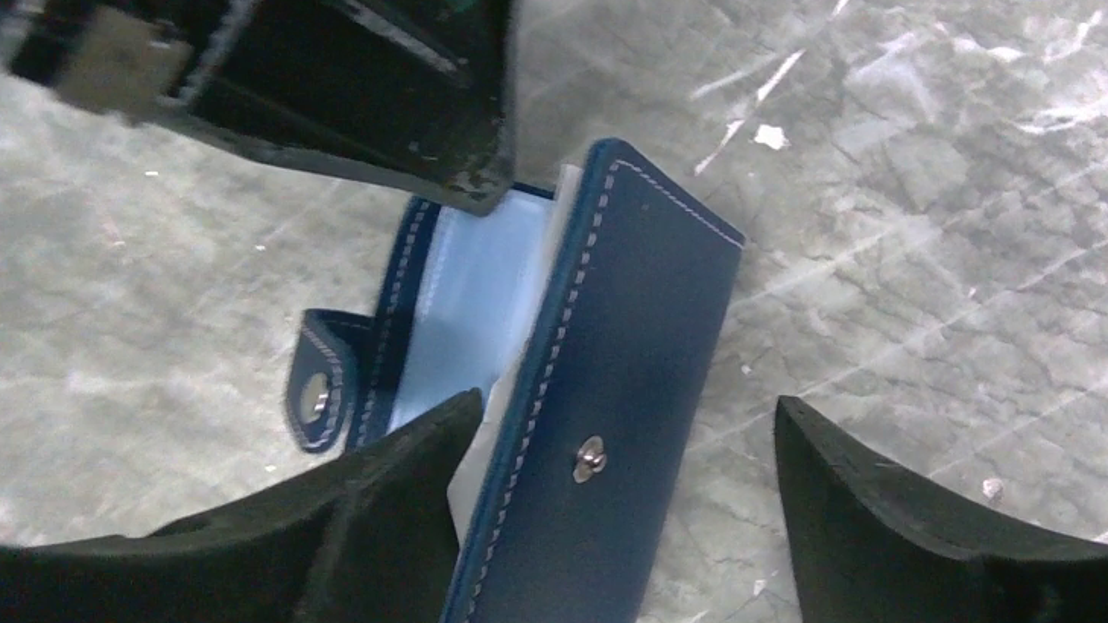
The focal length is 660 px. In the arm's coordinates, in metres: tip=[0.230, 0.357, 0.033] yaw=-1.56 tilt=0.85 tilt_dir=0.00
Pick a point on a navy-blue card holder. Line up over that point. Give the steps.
Navy-blue card holder: at (642, 330)
Spot straight below the gripper: (626, 409)
Offset right in the picture ≈ 0.004 m
Offset up in the picture ≈ 0.018 m
Picture right, in the arm's axes = (cos(yaw), sin(yaw)) = (cos(-1.56), sin(-1.56)) = (0.011, -1.000)
Picture up, in the arm's axes = (-sin(yaw), cos(yaw)) = (1.000, 0.011)
Move = offset right × picture right + offset up × picture up = 0.004 × (0.011, -1.000) + 0.018 × (1.000, 0.011) = (0.018, -0.004) m
New position = tip + move = (0.230, 0.357) + (0.018, -0.004) = (0.248, 0.353) m
Distance to move = √(0.018² + (-0.004)²) = 0.018 m
Lined up before moving (within 0.02 m)? 0.018 < 0.02, so yes
